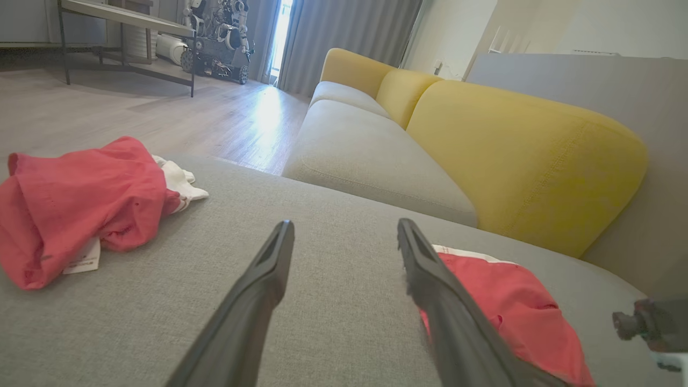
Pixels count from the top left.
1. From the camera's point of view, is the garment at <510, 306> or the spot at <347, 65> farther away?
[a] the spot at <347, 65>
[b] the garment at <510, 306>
a
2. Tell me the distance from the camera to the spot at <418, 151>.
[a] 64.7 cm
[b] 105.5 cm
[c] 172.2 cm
b
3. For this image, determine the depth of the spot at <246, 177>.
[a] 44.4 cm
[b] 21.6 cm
a
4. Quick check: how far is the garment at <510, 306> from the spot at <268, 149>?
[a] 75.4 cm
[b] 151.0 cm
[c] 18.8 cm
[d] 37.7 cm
b
